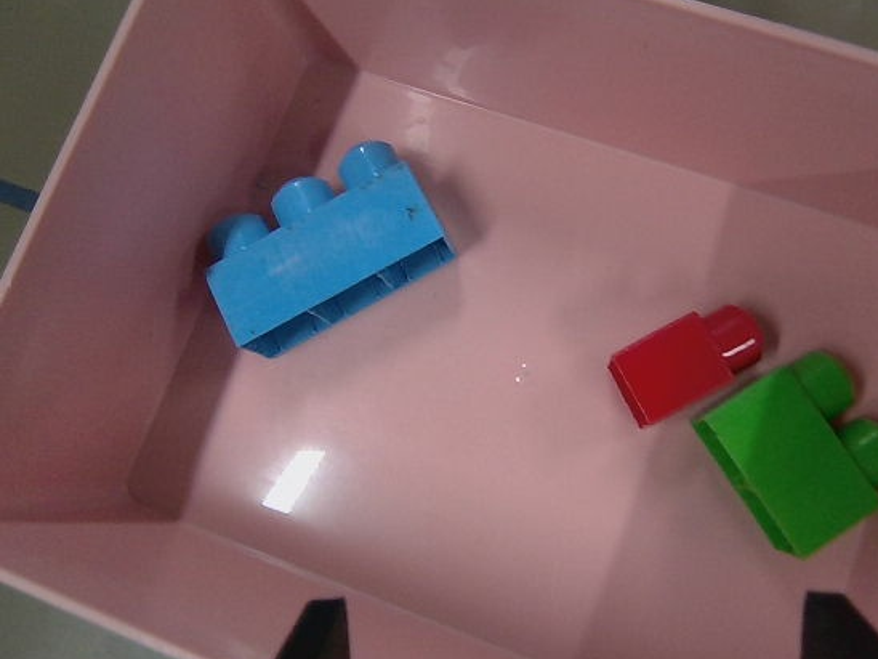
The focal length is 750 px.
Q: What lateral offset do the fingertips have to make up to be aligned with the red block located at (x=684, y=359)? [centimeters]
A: 6 cm to the right.
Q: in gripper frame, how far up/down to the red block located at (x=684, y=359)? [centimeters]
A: 3 cm up.
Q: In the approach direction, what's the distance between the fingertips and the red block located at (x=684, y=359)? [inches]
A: 7 in.
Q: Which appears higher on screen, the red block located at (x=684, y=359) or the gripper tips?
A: The red block located at (x=684, y=359).
